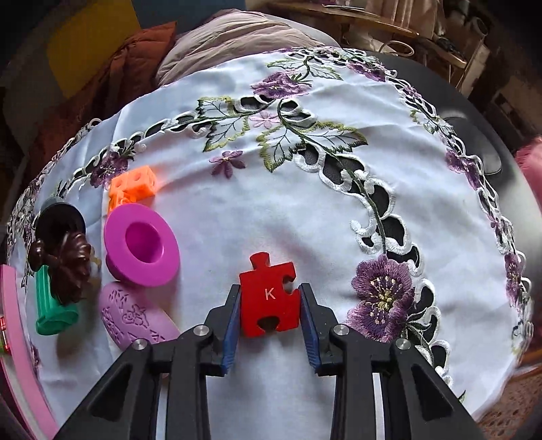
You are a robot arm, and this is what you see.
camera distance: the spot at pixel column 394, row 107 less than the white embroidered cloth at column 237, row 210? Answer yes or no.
No.

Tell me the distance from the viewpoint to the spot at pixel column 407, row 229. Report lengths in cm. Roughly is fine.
12

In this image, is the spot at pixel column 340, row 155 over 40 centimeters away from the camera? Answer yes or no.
No.

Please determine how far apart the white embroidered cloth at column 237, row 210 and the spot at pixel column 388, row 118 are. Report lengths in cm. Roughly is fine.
17

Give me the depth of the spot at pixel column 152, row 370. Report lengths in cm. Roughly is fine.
6

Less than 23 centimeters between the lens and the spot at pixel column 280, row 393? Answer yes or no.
Yes.

